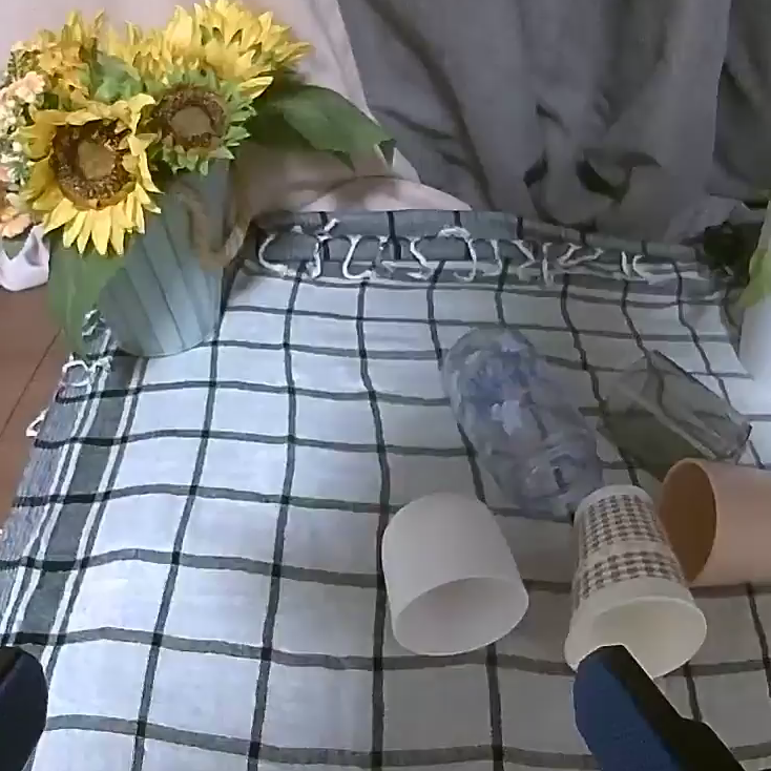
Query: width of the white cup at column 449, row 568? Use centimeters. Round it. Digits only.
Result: 6
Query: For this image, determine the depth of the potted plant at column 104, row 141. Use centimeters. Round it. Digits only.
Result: 32
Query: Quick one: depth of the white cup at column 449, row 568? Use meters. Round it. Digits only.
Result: 0.29
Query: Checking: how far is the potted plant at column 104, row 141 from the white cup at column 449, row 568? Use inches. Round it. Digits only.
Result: 11
